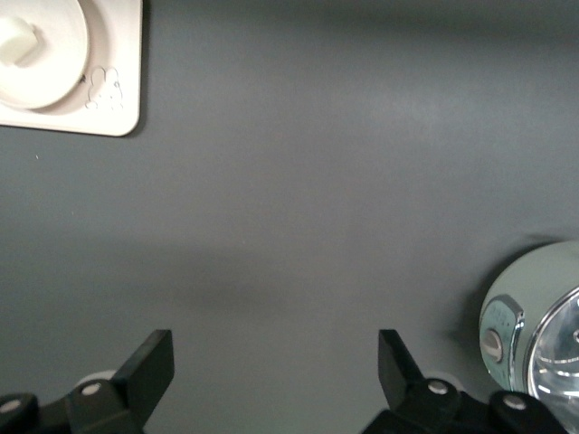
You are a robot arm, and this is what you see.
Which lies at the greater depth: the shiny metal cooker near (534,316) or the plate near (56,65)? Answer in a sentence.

Comparing the shiny metal cooker near (534,316) with the plate near (56,65), the object at greater depth is the plate.

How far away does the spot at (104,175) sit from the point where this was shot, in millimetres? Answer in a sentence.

The camera is separated from the spot at (104,175) by 542 mm.

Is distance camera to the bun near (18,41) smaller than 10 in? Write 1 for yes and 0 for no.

0

